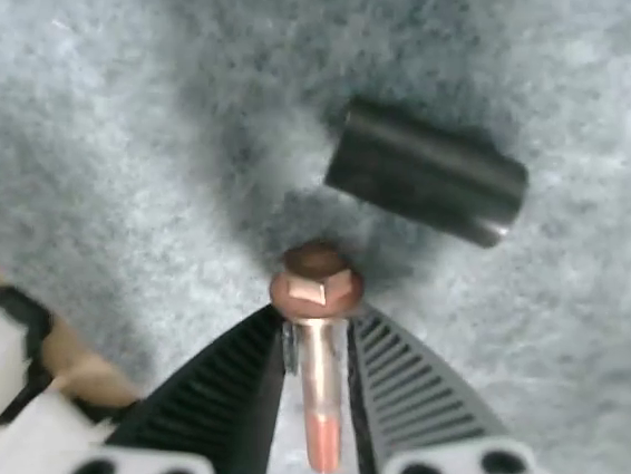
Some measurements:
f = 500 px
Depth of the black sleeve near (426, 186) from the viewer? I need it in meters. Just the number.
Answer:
0.099
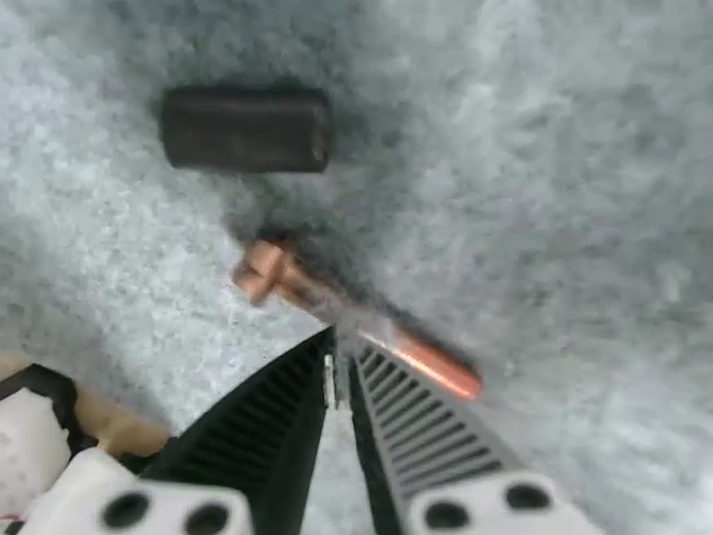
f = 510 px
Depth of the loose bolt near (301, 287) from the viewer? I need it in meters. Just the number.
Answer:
0.137
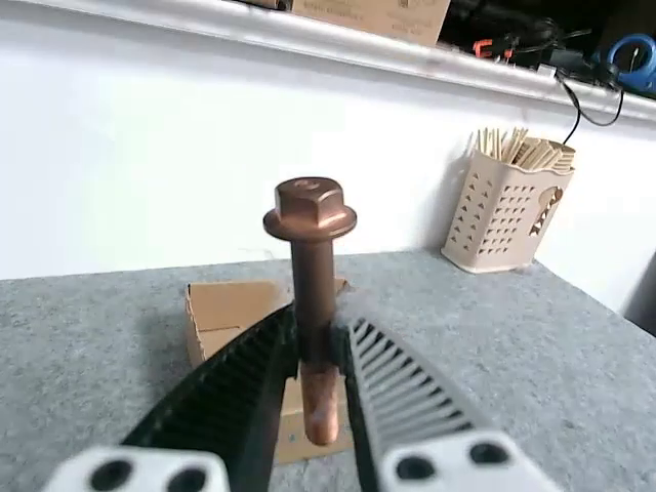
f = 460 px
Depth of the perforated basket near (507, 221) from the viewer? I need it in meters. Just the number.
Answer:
0.646
